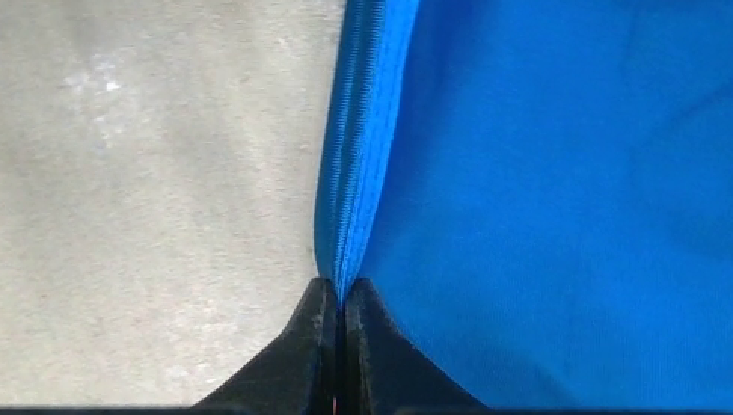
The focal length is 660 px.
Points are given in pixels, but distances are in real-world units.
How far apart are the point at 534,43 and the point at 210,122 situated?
0.09m

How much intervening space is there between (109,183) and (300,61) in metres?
0.06

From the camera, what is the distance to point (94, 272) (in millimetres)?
177

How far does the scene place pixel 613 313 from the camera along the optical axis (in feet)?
0.55

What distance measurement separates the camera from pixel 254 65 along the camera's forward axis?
0.17m

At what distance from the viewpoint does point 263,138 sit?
172 millimetres

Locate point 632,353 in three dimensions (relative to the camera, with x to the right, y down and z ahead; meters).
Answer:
(0.068, 0.038, 0.169)

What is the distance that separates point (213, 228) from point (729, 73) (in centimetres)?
13.6

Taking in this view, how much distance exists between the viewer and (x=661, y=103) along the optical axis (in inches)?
6.45

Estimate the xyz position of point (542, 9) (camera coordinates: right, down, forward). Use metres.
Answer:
(0.043, -0.048, 0.161)

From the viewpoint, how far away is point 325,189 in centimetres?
17.2

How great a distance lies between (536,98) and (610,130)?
0.066 ft

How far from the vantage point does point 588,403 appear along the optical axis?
0.560ft

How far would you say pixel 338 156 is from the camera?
17.1cm

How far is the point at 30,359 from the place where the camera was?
0.18 meters

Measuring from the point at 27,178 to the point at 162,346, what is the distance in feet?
0.19

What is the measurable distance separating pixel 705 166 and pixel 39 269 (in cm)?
17.7

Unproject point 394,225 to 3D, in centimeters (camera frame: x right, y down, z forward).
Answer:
(0.7, 0.5, 16.9)
